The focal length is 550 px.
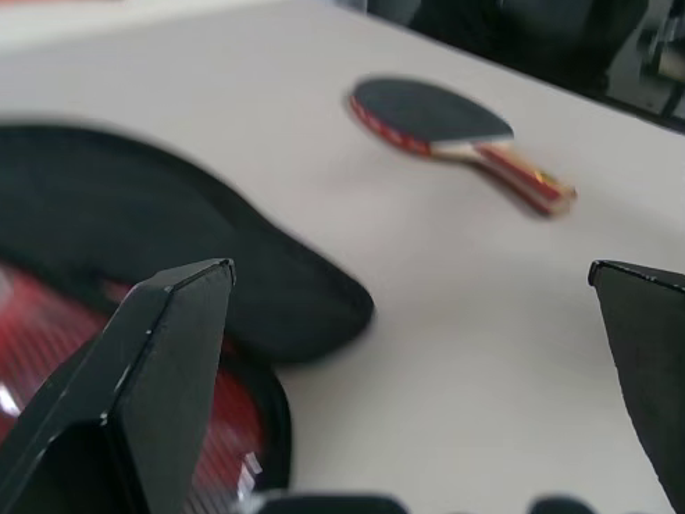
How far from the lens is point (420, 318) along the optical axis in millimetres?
318

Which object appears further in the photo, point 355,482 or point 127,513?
point 355,482

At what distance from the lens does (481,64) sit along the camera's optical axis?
69.8 centimetres

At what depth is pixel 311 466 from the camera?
0.24 m

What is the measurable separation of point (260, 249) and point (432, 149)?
0.673 ft

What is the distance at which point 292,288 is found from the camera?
12.16 inches

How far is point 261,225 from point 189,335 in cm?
26.6

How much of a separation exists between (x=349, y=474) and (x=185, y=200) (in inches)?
7.82

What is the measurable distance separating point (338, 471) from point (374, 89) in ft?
1.32

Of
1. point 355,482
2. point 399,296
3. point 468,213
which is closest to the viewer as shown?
point 355,482

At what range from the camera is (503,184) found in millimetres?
457

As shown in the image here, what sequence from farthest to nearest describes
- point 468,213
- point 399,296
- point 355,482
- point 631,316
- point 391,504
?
point 468,213 > point 399,296 > point 355,482 > point 631,316 > point 391,504

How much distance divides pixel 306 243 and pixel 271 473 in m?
0.16

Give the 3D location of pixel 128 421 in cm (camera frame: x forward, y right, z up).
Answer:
(6.2, -2.4, -1.8)

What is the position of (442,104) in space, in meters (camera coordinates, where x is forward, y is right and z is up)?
(0.535, 0.101, 0.153)

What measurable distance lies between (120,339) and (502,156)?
426mm

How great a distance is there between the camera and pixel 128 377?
6.4cm

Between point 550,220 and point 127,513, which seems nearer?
point 127,513

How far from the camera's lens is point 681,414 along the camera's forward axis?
7.5cm

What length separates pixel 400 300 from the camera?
0.33m

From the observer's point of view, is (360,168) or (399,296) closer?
(399,296)

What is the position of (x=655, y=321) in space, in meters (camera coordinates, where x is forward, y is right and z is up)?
(0.082, 0.049, -0.010)

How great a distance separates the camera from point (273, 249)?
1.093ft
